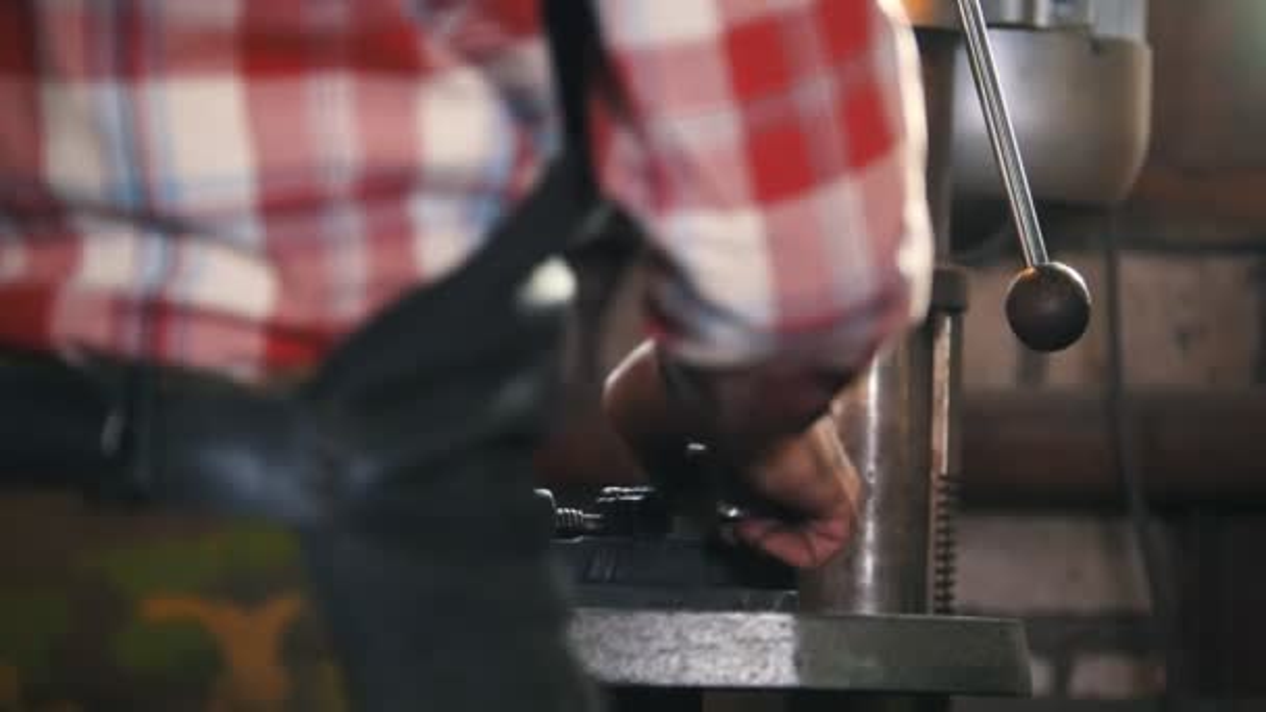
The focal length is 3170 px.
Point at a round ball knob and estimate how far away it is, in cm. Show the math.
Position in the image: (1048, 307)
Opposite edges: (1048, 263), (1048, 350)
Apparent size = 350 - 263 = 87 px
True size: about 3.7 cm
Distance from the camera = focal length * true size / apparent size = 3170 * 3.7 / 87 = 134.8 cm
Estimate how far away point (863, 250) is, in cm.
102.3
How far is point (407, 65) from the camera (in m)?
0.97
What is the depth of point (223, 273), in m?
0.96
